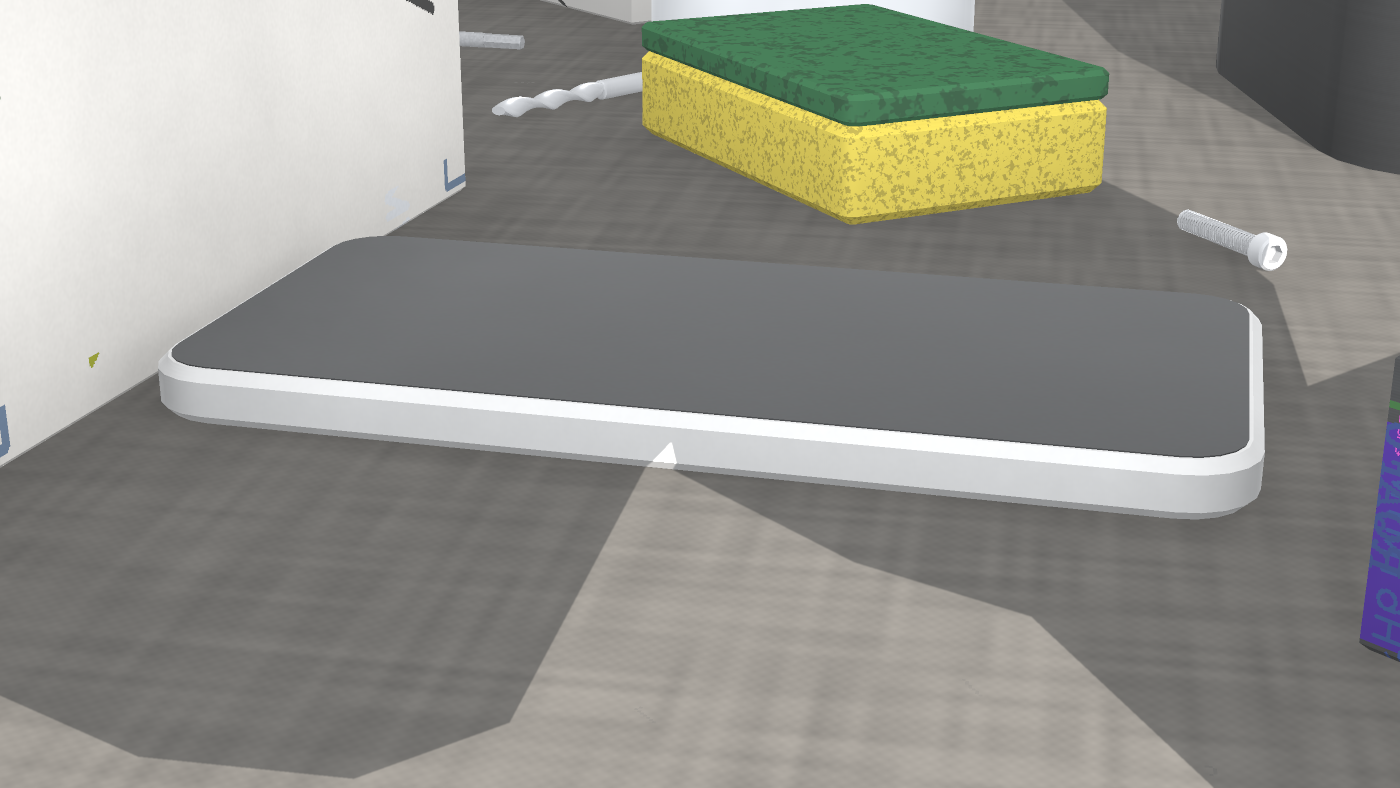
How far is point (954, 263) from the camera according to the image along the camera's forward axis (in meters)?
0.350

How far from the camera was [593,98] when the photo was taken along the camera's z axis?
0.482 meters

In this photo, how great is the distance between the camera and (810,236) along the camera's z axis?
367 millimetres

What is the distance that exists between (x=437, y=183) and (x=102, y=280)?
116mm

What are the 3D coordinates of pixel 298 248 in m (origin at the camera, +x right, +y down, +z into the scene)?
(-0.068, -0.025, 0.333)

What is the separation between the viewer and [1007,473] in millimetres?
247

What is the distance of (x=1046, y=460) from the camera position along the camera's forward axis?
24.5 centimetres

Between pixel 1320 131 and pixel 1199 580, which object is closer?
pixel 1199 580

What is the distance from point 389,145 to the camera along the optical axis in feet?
1.193

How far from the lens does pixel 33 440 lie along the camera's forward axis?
0.266 m

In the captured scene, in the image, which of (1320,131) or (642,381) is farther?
(1320,131)

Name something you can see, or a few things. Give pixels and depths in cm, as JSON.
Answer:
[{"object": "sponge", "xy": [875, 110], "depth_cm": 36.7}]

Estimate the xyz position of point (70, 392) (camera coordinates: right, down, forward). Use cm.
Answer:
(-8.7, 0.0, 27.3)

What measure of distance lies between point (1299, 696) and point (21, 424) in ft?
0.543

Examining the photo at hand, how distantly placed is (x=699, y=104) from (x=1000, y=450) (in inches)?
7.51

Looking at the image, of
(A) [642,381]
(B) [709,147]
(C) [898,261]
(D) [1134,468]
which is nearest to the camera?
(D) [1134,468]

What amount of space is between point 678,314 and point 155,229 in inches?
3.07

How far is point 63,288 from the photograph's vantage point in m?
0.269
